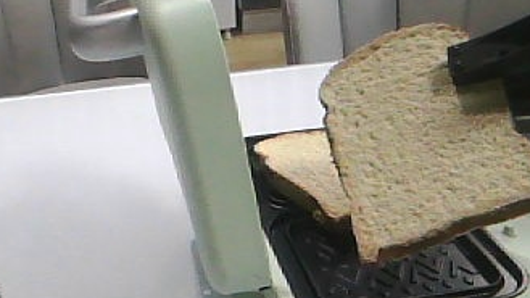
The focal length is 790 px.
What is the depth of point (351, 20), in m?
1.420
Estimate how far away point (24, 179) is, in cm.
72.7
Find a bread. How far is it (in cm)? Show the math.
Location: (435, 165)
Opposite edges: (337, 165), (506, 105)
Span in the image = √((506 - 337)² + (165 - 105)²) = 179 px
Physical span ≈ 9.7 cm
Distance = focal length · physical span / span in the image = 790 · 9.7 / 179 = 42.8 cm
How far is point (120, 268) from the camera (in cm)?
59.2
